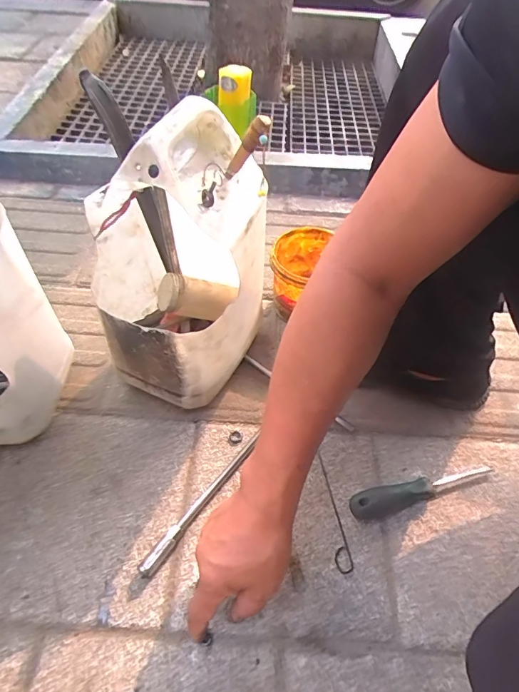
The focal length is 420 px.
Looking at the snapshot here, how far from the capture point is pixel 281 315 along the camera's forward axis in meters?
0.718

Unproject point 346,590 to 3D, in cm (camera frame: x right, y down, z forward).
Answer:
(9.8, 27.6, 47.9)

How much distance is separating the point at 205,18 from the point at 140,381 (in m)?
1.617

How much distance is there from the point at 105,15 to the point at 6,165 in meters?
0.934

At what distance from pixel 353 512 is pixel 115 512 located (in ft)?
0.952

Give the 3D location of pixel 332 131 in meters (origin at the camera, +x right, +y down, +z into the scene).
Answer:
(0.218, -0.639, 1.262)

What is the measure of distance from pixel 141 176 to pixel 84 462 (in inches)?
14.28

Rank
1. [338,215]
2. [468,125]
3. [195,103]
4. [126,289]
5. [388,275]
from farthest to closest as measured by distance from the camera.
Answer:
[338,215]
[126,289]
[195,103]
[388,275]
[468,125]

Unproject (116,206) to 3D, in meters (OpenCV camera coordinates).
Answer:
(-0.168, -0.164, 0.499)

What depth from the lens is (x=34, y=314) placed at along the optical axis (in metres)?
0.526

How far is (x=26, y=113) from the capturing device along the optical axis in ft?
3.354

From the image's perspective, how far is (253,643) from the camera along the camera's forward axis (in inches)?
17.50

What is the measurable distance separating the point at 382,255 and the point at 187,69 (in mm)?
1422

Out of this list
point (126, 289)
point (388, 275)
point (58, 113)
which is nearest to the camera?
point (388, 275)

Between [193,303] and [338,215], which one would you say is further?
[338,215]

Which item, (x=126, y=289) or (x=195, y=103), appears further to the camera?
(x=126, y=289)

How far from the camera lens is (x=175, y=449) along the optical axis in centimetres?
56.9

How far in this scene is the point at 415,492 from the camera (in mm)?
528

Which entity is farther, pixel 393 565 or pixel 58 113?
pixel 58 113

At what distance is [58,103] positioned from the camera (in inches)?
43.21

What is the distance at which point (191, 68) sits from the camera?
1428 mm

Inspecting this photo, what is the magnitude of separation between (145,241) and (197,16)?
1406mm

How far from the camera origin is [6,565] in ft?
1.565
